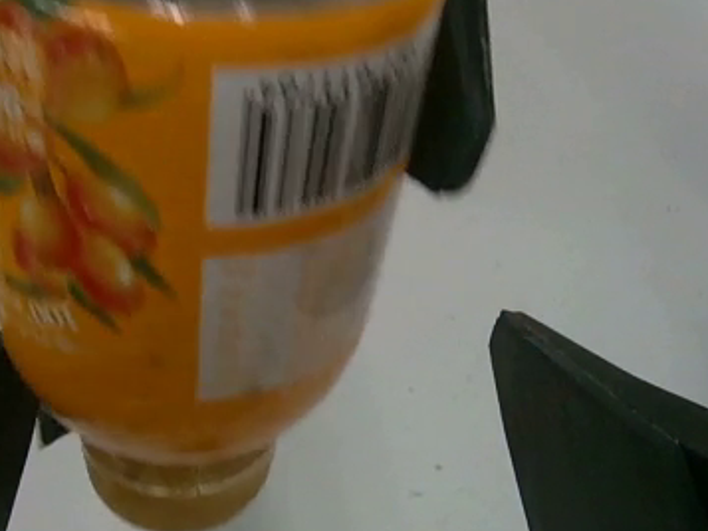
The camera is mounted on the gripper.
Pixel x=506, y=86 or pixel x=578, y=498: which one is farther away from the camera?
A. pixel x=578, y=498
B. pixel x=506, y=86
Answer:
B
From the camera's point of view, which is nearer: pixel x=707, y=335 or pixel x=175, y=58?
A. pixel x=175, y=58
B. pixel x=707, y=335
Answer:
A
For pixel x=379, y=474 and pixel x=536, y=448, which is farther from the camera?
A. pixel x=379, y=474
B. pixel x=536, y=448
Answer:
A
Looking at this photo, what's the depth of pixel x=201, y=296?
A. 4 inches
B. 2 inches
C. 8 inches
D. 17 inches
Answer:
A
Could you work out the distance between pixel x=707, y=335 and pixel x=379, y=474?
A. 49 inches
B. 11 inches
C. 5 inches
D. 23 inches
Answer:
B
